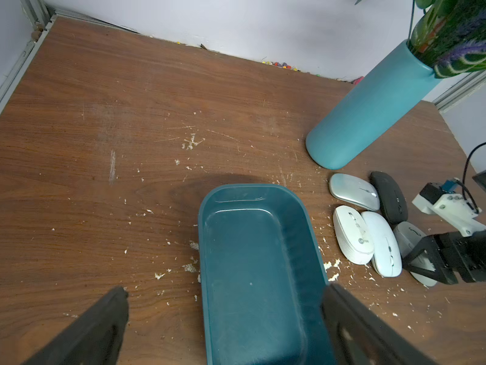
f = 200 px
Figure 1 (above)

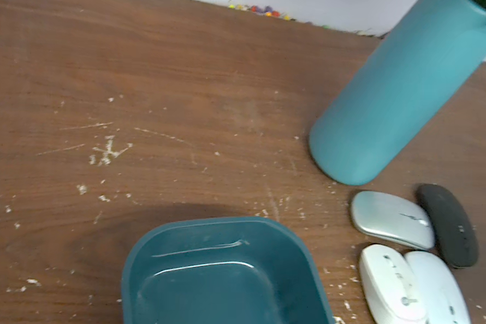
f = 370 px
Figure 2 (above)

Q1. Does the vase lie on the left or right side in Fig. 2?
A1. right

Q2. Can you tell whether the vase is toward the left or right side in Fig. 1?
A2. right

